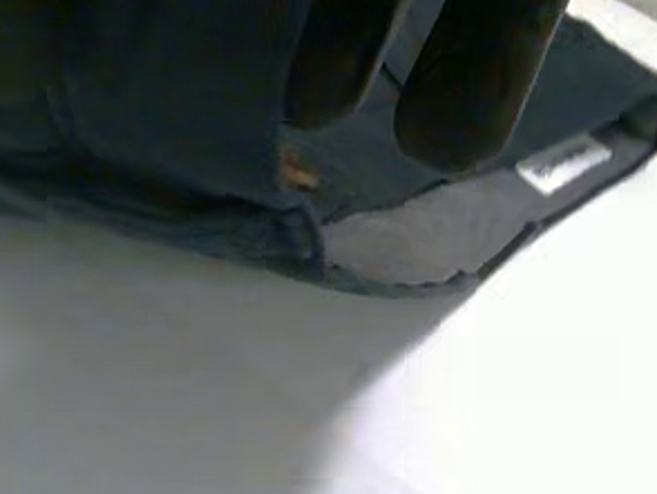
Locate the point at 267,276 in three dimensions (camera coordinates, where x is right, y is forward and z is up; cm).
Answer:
(-1.6, 23.2, -0.7)

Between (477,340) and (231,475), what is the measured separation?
98 mm

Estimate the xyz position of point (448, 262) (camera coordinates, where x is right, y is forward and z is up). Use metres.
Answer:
(0.035, 0.277, -0.004)

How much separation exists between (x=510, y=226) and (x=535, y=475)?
0.104m

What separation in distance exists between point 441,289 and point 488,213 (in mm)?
54

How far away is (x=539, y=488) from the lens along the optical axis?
8.82 inches

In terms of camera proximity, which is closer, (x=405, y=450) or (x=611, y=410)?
(x=405, y=450)

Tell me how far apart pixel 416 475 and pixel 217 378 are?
4.9cm

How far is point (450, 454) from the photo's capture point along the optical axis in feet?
0.716

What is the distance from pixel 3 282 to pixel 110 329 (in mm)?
26

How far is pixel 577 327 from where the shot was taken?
0.286 meters

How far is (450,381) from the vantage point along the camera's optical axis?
0.780 ft

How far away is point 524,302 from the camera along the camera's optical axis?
0.924ft

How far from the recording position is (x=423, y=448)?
21.5 centimetres

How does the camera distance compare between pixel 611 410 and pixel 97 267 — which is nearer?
pixel 97 267

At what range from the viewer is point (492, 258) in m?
0.292

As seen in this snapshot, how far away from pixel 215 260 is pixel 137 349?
0.040 m

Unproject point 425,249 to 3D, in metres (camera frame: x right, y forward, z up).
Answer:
(0.029, 0.276, 0.000)

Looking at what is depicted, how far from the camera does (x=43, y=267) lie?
0.644ft

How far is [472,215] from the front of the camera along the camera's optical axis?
30.4 cm

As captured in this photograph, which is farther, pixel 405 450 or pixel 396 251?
pixel 396 251
